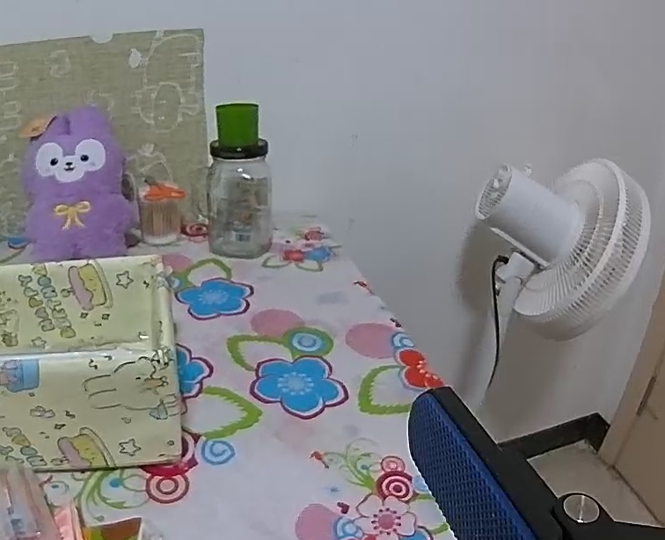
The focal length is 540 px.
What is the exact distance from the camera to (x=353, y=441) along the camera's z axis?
39.7 cm

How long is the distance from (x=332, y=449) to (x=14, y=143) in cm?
60.8

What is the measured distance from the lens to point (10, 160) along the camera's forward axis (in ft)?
2.172

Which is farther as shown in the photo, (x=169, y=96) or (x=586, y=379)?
(x=586, y=379)

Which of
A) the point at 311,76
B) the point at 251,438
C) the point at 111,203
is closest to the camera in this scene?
the point at 251,438

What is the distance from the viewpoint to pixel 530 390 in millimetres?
1213

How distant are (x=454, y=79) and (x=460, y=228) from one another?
0.258m

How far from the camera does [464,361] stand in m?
1.089

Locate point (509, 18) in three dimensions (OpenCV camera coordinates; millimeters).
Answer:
(326, -409, 823)

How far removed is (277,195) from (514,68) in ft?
1.548

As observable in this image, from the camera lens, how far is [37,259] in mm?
601

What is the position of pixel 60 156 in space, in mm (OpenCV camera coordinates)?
(-340, -145, 611)

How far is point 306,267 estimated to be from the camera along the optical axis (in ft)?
2.179

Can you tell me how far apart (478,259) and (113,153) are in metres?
0.666

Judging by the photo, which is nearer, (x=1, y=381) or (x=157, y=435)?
(x=1, y=381)

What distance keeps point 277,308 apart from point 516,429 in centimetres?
94.7

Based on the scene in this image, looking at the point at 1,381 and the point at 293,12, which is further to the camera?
the point at 293,12

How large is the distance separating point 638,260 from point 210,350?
59.8 cm

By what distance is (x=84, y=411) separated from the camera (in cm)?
30.8

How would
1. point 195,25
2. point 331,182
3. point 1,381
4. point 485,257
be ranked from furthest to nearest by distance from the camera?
point 485,257, point 331,182, point 195,25, point 1,381

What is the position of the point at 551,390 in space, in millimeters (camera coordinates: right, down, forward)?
(553, 294, 1243)

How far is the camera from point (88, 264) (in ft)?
1.376

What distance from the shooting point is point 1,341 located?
0.414m
